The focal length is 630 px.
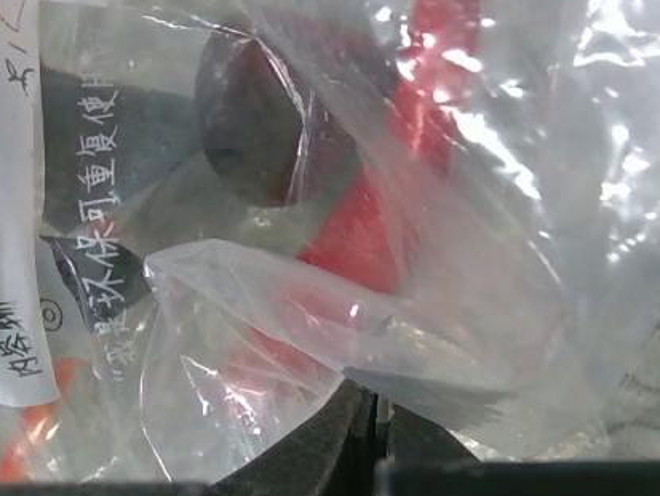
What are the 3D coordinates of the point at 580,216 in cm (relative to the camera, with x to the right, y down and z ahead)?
(6.7, -0.9, 16.3)

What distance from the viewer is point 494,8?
17.4cm

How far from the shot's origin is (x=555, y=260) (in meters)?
0.167

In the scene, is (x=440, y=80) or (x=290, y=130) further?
(x=290, y=130)

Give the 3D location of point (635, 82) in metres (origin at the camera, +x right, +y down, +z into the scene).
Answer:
(0.078, -0.042, 0.155)

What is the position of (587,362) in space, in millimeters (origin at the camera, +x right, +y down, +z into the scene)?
(70, 31, 163)

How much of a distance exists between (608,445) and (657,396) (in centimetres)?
2.1

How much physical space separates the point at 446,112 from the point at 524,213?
0.038m

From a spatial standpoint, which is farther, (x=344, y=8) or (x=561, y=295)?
(x=344, y=8)

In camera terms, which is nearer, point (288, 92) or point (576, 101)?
point (576, 101)

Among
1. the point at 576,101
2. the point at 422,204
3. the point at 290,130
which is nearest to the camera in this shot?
the point at 576,101

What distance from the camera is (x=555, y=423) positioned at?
170mm

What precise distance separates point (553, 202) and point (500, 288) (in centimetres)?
2.9

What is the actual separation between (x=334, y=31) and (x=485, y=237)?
8.1 centimetres

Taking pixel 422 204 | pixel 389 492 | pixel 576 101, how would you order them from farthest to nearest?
1. pixel 422 204
2. pixel 576 101
3. pixel 389 492

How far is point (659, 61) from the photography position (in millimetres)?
151

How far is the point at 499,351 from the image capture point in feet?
0.579

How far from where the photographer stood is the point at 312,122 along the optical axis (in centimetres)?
20.8

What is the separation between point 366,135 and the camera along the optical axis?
0.644ft

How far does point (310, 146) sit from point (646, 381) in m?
0.123

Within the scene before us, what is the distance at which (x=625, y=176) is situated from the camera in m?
0.157

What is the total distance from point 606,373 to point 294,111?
127mm

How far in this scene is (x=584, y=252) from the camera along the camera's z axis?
6.37 inches
